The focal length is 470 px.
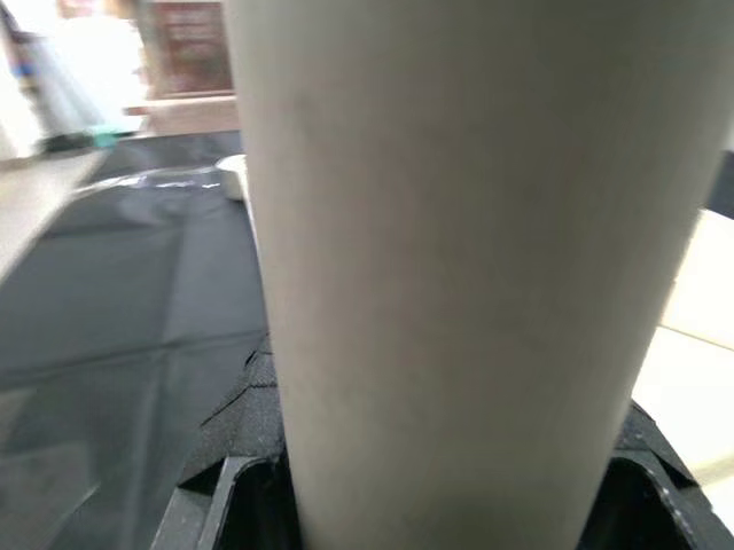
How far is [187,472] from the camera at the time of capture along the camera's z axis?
6.0 centimetres

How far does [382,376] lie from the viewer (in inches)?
1.95

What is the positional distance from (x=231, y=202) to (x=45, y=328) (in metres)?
0.192

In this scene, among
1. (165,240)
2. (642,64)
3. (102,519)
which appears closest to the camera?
(642,64)

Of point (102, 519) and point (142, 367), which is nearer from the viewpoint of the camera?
point (102, 519)

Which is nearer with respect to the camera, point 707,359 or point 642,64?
point 642,64

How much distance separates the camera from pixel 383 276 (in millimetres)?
44

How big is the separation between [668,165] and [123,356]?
0.963ft

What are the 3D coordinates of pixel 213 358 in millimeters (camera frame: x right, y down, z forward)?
(-90, 51, 270)

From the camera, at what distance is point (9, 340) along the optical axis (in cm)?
28.6

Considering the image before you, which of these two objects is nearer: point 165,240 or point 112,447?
point 112,447

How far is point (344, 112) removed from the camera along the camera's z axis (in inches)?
1.54

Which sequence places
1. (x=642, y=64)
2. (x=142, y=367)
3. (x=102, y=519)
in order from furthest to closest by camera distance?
(x=142, y=367)
(x=102, y=519)
(x=642, y=64)

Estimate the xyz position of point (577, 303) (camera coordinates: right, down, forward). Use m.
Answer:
(0.020, 0.003, 0.044)

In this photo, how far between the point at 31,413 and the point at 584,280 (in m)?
0.285

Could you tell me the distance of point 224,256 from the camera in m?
0.362

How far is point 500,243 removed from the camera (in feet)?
0.135

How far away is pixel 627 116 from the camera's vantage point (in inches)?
1.44

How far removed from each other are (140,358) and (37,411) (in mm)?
54

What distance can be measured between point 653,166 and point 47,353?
1.067 ft

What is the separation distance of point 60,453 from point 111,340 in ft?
0.256

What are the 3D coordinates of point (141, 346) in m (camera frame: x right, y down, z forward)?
(-0.137, 0.046, 0.279)

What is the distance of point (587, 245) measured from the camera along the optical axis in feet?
0.136
